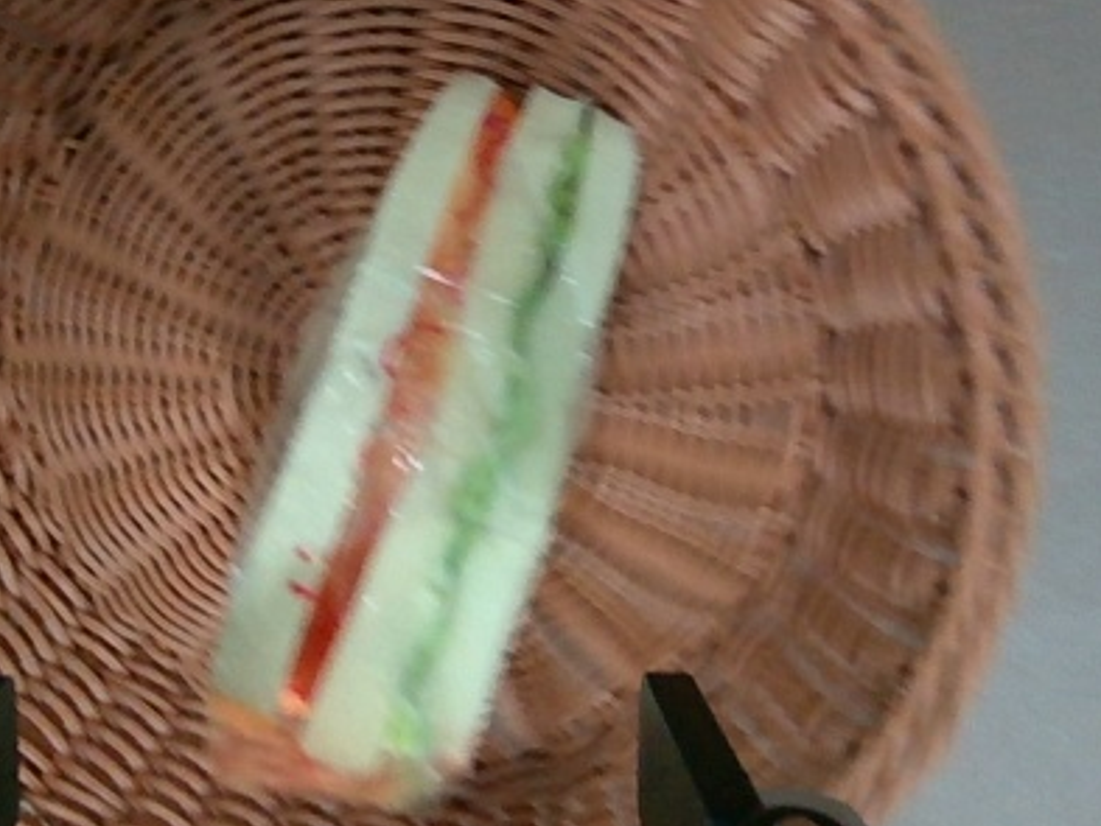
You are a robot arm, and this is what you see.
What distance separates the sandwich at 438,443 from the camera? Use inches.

8.1 in or so.

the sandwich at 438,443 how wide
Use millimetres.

It's about 57 mm across.

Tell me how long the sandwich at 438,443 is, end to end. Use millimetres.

around 153 mm

